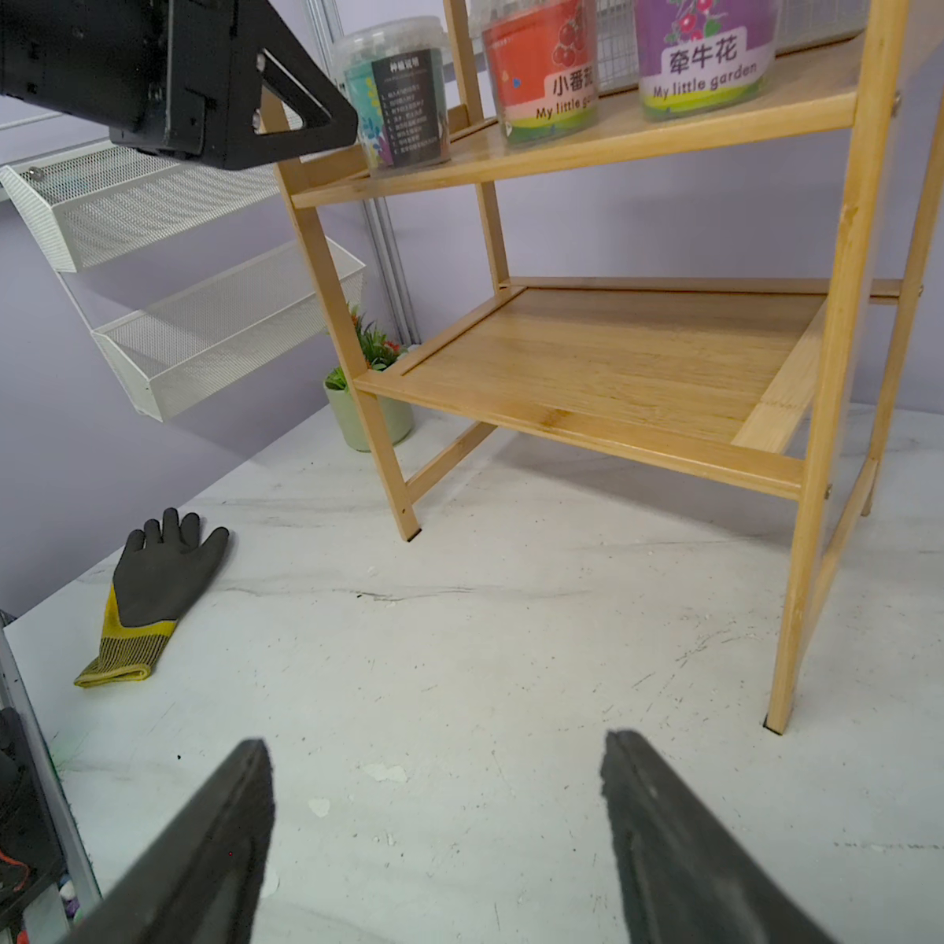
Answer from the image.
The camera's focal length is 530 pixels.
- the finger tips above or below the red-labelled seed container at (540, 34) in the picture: Below
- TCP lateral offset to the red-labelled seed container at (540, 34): Right: 49 mm
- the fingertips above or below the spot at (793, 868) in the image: Above
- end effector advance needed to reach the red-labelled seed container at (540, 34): 253 mm
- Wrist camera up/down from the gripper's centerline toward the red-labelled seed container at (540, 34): Up
